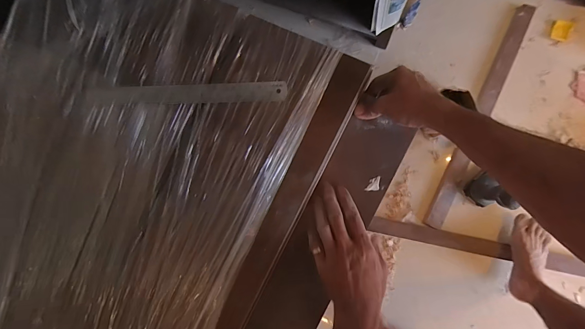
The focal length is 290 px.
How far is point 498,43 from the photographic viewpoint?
2.928ft

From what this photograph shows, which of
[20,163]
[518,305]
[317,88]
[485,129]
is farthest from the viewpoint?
[518,305]

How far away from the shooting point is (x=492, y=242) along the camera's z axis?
2.803ft

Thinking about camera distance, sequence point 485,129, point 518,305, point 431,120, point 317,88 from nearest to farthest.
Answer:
point 485,129
point 431,120
point 317,88
point 518,305

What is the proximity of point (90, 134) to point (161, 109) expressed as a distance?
0.122 metres

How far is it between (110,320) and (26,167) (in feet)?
0.900

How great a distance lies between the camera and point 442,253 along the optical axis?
3.023 ft

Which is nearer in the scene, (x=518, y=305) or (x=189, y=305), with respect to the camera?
(x=189, y=305)

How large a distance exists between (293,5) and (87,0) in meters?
0.688

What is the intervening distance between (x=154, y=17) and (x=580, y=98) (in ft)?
3.774

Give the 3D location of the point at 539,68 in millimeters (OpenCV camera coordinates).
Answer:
(748, -291, 864)

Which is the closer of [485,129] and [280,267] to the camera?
[485,129]

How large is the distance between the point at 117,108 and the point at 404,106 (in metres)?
0.430

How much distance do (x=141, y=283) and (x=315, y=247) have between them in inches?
10.62

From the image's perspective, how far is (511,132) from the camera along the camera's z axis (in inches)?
10.84

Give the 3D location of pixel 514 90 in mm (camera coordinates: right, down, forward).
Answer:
(674, -226, 869)

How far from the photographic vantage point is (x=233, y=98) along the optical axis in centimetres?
42.9

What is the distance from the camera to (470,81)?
89.5 cm

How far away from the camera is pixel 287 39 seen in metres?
0.415

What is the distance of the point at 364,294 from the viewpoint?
0.375 meters

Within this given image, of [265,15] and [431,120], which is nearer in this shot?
[431,120]

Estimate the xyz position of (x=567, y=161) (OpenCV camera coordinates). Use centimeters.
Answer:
(22.9, -0.2, 23.8)

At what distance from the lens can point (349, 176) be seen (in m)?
0.443
